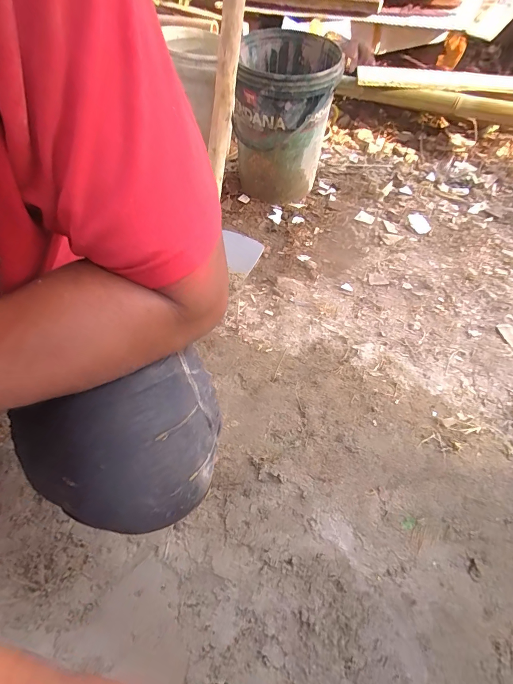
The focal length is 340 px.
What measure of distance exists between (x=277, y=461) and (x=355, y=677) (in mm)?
296

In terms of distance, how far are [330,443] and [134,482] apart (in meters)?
0.477

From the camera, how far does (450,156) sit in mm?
1298

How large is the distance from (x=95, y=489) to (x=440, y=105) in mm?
1671

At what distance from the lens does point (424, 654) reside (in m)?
0.462

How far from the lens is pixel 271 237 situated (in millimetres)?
1034

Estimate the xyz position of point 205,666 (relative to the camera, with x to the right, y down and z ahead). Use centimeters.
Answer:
(-6.8, 43.2, 44.6)

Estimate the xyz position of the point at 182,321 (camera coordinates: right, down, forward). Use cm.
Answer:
(-5.4, -1.5, 24.7)

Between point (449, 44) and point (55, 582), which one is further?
point (449, 44)

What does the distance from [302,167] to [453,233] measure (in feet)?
1.743

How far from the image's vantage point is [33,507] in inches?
22.07

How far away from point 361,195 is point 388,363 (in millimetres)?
697

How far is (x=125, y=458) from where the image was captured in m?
0.225

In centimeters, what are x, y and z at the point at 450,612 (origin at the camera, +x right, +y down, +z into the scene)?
(28.1, 39.3, 48.8)

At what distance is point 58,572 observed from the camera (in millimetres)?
502

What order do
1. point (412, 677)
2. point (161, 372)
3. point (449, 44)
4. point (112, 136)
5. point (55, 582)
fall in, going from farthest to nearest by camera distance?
point (449, 44)
point (55, 582)
point (412, 677)
point (161, 372)
point (112, 136)

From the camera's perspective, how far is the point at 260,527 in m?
0.541

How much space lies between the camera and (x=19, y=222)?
7.63 inches

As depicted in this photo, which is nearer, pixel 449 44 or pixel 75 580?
pixel 75 580

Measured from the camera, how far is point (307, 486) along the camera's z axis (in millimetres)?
583

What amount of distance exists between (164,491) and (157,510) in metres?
0.017

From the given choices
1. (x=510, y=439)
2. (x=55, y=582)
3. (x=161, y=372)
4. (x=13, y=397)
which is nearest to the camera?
(x=13, y=397)

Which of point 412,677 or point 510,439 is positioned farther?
point 510,439
